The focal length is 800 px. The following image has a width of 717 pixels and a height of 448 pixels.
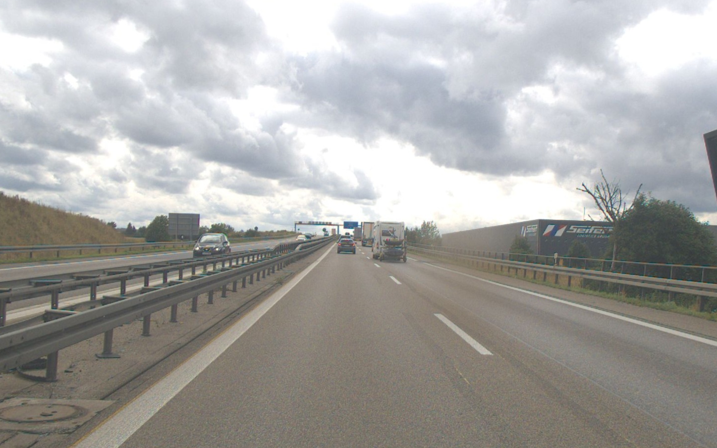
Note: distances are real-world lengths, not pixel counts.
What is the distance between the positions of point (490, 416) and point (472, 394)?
82 cm

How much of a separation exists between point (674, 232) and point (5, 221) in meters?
52.7

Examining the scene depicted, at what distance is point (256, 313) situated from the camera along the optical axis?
16345mm

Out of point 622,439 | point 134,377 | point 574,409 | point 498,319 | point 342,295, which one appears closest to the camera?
point 622,439

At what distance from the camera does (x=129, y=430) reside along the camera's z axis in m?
6.38

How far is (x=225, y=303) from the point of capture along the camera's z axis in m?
18.5

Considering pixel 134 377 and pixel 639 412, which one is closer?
pixel 639 412

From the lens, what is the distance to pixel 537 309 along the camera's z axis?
59.8ft

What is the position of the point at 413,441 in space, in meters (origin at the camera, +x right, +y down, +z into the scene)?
(0.41, 1.57, 6.02)

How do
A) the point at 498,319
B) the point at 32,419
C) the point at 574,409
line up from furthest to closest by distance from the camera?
the point at 498,319, the point at 574,409, the point at 32,419

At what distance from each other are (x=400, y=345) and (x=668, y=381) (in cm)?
400

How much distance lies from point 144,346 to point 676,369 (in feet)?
23.2

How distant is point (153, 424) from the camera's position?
6.56 m

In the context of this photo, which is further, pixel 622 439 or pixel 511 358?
pixel 511 358

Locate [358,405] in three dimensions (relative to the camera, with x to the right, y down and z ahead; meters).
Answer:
(0.00, 1.61, 7.40)

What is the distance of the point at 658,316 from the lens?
17383 mm

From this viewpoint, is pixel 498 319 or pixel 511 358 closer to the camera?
pixel 511 358

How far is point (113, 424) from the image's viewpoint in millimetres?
6451

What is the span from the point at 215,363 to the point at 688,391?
17.7ft

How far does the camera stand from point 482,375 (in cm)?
902

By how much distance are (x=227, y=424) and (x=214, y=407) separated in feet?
2.27

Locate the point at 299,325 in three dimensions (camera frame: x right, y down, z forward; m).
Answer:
(-1.04, 1.72, 14.14)

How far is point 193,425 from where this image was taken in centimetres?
650
